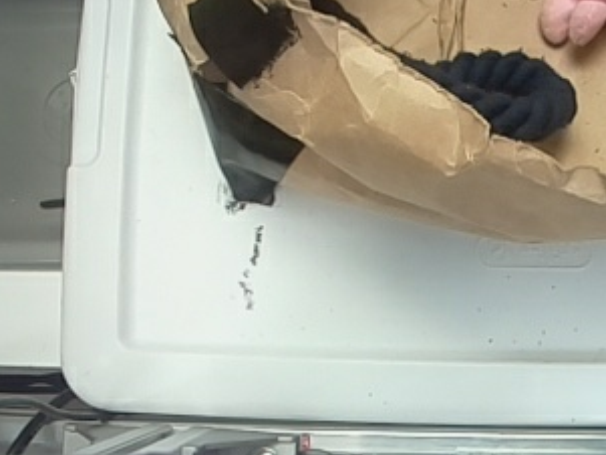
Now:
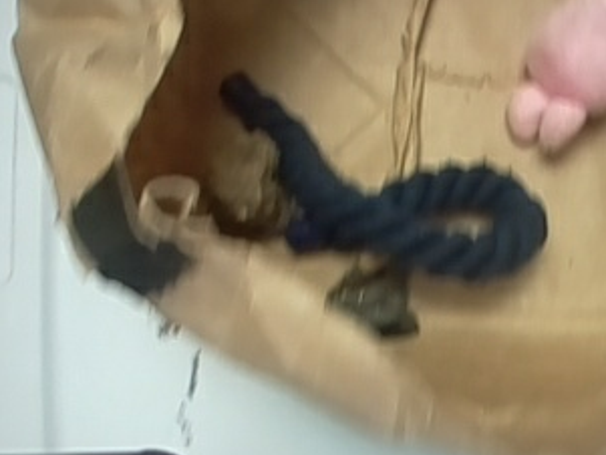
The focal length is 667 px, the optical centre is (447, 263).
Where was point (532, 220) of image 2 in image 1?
[563, 94]
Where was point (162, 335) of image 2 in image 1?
[230, 208]
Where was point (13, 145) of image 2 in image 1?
[104, 44]
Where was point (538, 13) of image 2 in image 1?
out of view
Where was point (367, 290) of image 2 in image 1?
hidden
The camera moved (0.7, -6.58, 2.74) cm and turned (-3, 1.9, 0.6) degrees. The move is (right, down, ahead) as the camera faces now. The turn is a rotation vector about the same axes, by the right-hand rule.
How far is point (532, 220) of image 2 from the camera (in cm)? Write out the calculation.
Match in image 1: (563, 94)
Lens distortion: small
Without the rotation = (563, 94) rotated by (3, -1.9, -0.6) degrees = (540, 56)
Shift in y = 56 - 220 = -164 px
Pixels from centre = 56 - 263 = -207 px
Depth = (focal length * move down - pixels from centre * move ahead) / shift = (667 * (-6.58) - (-207) * 2.74) / (-164) = (-4388.86 - (-567.18)) / (-164) = -3821.68 / (-164) = 23.3 cm
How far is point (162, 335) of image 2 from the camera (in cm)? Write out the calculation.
Match in image 1: (230, 208)
Lens distortion: small
Without the rotation = (230, 208) rotated by (3, -1.9, -0.6) degrees = (203, 174)
Shift in y = 174 - 335 = -161 px
Pixels from centre = 174 - 263 = -89 px
Depth = (focal length * move down - pixels from centre * move ahead) / shift = (667 * (-6.58) - (-89) * 2.74) / (-161) = (-4388.86 - (-243.86)) / (-161) = -4145 / (-161) = 25.7 cm
